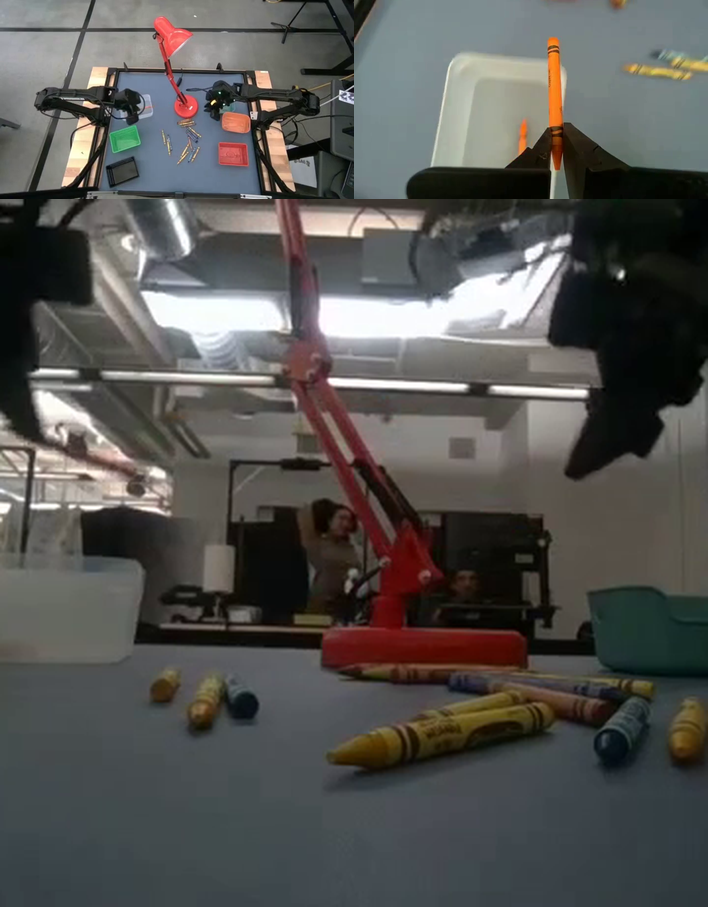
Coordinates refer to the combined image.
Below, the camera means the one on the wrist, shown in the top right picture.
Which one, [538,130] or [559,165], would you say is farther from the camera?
[538,130]

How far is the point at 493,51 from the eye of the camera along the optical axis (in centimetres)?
26.5

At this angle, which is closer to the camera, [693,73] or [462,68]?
[462,68]

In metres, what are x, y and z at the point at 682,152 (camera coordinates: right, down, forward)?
(0.203, 0.069, 0.240)

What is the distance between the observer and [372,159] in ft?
0.81

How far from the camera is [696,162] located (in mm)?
237

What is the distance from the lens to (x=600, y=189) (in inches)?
1.85

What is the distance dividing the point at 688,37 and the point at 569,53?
0.580ft

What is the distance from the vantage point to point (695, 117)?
24.5 centimetres

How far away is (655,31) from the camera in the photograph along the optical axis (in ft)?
0.86

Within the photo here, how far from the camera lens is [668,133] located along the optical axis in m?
0.24

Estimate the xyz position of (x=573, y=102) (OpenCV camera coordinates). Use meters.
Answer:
(0.058, 0.002, 0.252)

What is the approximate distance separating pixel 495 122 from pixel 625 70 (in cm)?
20.0

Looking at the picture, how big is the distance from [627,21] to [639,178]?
0.29 meters

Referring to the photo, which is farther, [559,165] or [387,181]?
[387,181]

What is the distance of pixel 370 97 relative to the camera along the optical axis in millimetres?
260

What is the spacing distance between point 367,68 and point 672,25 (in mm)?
460
